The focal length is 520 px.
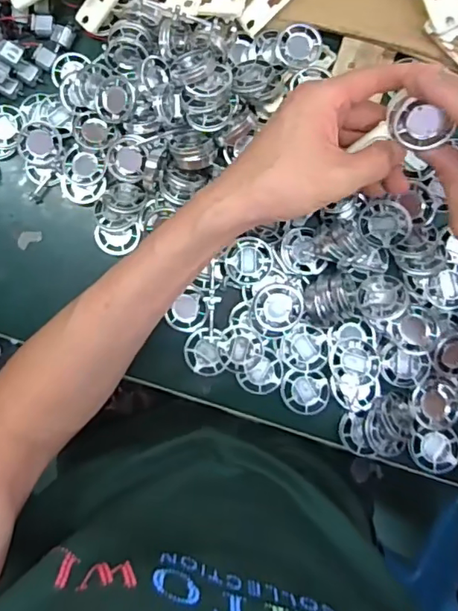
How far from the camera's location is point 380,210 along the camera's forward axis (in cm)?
44.7

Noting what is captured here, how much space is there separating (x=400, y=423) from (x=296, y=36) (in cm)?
33.8

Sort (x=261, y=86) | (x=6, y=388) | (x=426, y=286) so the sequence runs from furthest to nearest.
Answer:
(x=426, y=286)
(x=261, y=86)
(x=6, y=388)

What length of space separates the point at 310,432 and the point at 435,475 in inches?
3.97

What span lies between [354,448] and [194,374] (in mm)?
144

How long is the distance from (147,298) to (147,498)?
0.511 feet

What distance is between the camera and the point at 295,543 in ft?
1.423

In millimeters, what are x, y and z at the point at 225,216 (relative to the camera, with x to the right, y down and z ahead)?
(-3, -59, 340)

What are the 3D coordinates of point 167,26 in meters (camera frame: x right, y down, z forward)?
(-0.051, -0.239, 0.411)

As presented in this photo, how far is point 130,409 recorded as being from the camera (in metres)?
0.584

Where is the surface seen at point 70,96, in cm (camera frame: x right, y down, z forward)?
(-13.9, -18.4, 42.2)

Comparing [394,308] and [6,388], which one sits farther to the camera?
[394,308]

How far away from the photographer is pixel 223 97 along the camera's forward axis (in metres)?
0.416

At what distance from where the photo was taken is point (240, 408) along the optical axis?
484 millimetres

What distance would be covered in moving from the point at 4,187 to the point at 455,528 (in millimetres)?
772

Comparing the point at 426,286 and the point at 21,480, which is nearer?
the point at 21,480

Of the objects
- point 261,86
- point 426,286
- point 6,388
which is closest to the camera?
point 6,388

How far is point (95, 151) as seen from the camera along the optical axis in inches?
17.10

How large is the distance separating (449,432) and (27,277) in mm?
384

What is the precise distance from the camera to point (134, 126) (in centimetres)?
43.0

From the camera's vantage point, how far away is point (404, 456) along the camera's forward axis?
0.483 m

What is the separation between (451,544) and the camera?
0.849 metres
